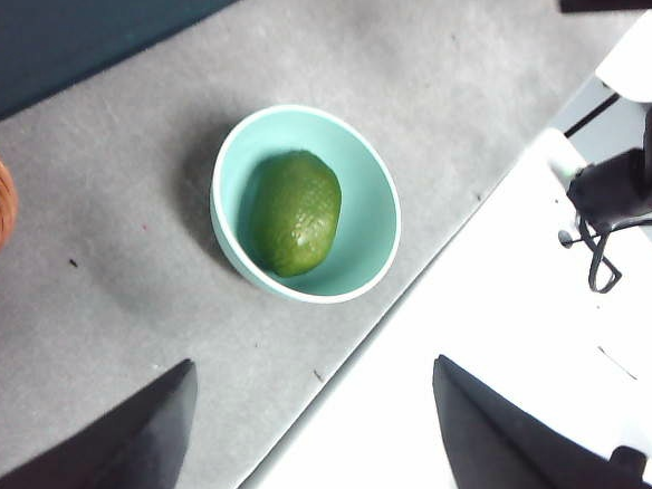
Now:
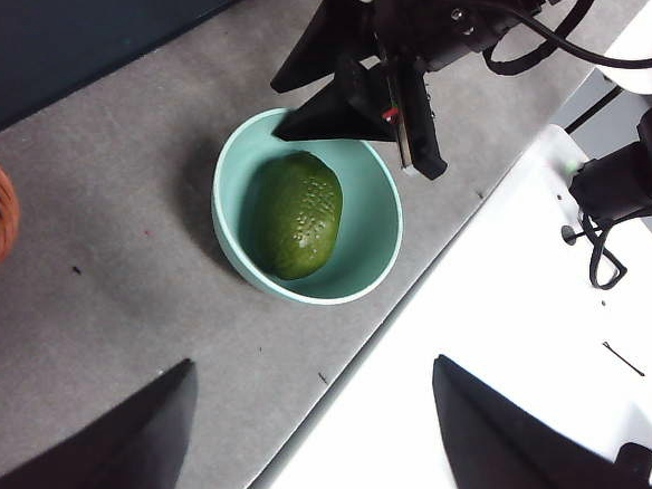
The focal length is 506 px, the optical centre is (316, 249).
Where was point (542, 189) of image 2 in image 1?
[539, 192]
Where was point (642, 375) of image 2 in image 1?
[635, 379]
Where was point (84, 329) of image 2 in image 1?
[80, 322]
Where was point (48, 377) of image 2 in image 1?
[43, 370]
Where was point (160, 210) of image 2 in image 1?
[158, 205]
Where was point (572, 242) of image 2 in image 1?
[568, 246]
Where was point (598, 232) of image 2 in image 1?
[597, 239]
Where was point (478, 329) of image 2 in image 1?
[474, 331]
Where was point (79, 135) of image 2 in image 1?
[79, 128]
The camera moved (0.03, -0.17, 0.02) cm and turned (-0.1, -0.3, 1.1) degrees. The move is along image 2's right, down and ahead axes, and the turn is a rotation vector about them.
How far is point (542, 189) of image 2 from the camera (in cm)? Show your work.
In image 1: (539, 192)
Lens distortion: small
With the camera's turn undone = (539, 192) rotated by (0.1, 0.3, -1.1) degrees = (541, 187)
Shift in y = 187 − 189 = -2 px, too small to triangulate
Depth ≈ 47.7 cm
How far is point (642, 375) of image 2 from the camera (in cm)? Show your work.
In image 1: (635, 379)
Lens distortion: small
With the camera's turn undone = (635, 379) rotated by (0.1, 0.3, -1.1) degrees = (641, 372)
Shift in y = 372 − 375 = -3 px, too small to triangulate
Depth ≈ 46.7 cm
